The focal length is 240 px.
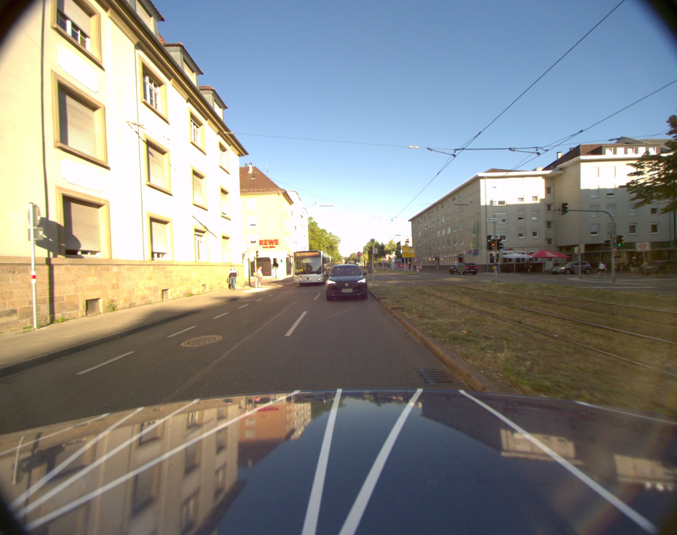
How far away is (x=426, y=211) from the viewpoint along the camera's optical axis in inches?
2327

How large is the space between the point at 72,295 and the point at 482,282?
19680 mm

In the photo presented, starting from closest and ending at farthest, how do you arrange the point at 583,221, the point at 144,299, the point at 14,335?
the point at 14,335, the point at 144,299, the point at 583,221

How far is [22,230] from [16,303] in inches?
74.0

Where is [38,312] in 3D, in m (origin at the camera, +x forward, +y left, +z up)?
(6.44, 8.15, -1.14)

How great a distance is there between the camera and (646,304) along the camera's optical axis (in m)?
7.26

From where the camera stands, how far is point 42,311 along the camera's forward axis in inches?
257

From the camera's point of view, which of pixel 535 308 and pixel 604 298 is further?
pixel 604 298

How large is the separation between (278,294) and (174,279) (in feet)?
18.3

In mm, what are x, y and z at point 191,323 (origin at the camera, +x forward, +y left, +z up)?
(7793, 4866, -1748)

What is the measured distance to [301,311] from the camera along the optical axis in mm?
8874

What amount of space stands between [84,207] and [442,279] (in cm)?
2081

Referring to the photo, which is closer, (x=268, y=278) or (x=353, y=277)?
(x=353, y=277)

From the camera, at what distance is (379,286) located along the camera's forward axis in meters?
15.0

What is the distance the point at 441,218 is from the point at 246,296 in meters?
47.2

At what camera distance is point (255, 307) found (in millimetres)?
10331

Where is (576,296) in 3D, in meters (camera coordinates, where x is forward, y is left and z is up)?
(9.26, -9.22, -1.02)

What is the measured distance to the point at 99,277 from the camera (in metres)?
8.06

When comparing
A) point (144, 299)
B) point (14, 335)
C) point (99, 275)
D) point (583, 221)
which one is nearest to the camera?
point (14, 335)

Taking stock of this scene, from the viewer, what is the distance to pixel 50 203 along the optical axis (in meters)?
6.85

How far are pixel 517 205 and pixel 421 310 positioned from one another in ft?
130

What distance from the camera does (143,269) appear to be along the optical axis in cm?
987

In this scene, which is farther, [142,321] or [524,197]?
[524,197]
